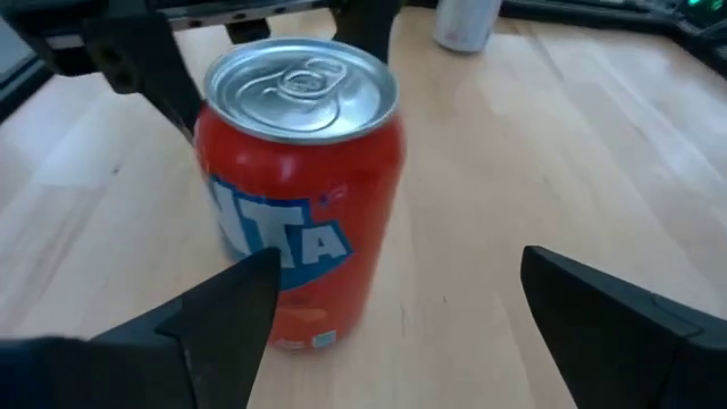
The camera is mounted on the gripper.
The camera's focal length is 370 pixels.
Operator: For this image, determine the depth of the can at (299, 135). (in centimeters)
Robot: 9.5
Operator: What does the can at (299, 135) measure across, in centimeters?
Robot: 5.7
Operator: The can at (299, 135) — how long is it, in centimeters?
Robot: 12.5
